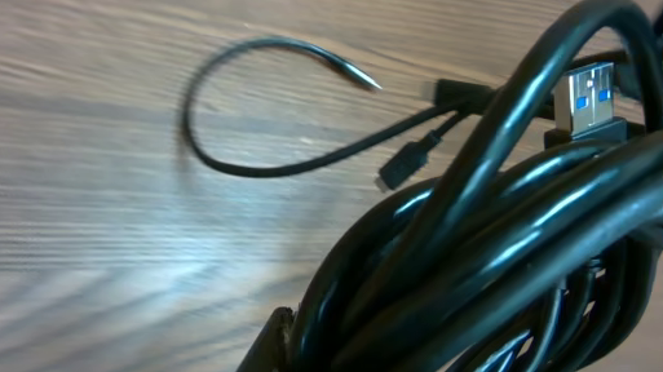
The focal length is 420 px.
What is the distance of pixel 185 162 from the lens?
0.792 feet

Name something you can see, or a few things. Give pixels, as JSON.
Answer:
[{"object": "cables", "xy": [500, 261]}, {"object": "USB plug", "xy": [589, 97]}]

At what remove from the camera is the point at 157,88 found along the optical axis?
0.25m

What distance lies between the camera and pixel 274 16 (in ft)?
0.97

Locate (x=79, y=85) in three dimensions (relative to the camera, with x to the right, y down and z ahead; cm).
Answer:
(-13.9, -5.5, 23.0)

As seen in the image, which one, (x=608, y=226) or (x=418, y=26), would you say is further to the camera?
(x=418, y=26)

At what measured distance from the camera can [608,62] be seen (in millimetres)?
129

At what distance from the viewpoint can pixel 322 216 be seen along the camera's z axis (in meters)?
0.27

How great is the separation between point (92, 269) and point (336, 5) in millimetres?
248

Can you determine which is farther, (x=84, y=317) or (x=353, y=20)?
(x=353, y=20)

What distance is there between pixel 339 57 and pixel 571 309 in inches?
9.38

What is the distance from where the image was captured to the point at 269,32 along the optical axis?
291 millimetres

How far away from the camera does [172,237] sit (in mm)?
227

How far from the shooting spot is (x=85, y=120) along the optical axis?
22.6cm

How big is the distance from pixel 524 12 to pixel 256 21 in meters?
0.29

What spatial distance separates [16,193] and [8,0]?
4.34 inches

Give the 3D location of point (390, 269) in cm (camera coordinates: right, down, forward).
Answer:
(1.0, 1.5, 7.4)

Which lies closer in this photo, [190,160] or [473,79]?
[190,160]
